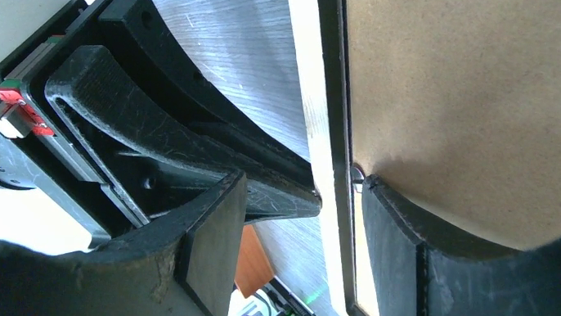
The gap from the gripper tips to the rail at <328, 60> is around 5.3 centimeters.
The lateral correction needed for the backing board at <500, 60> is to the right.
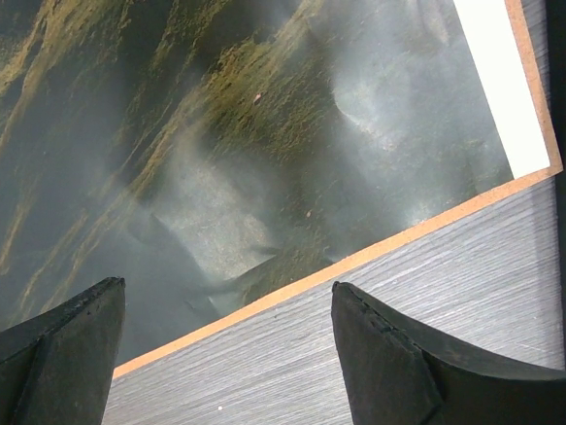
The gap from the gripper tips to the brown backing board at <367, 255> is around 7.3 centimeters.
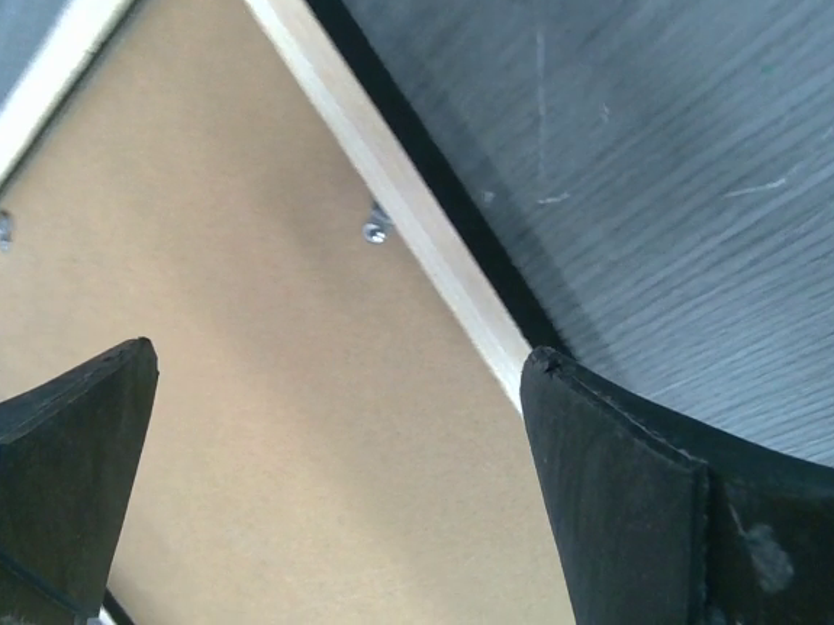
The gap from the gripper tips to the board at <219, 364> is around 12.3 centimeters.
